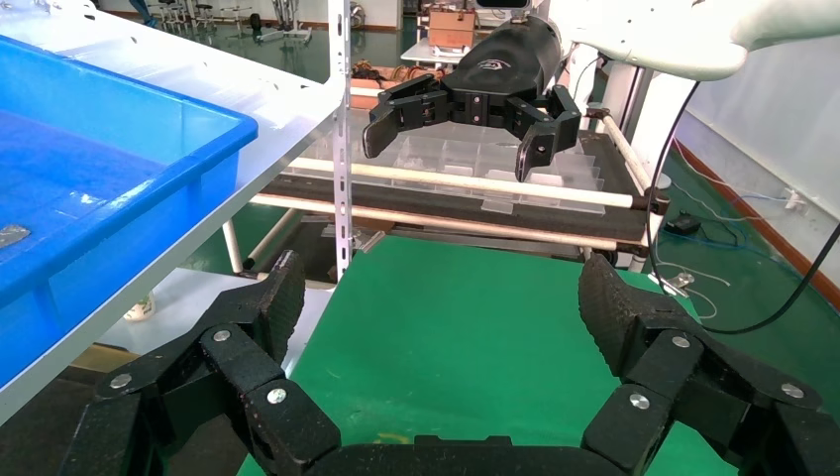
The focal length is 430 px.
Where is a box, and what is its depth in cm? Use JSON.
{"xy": [450, 24], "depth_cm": 307.2}
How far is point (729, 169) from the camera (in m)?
2.80
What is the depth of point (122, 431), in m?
0.08
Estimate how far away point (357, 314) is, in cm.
65.7
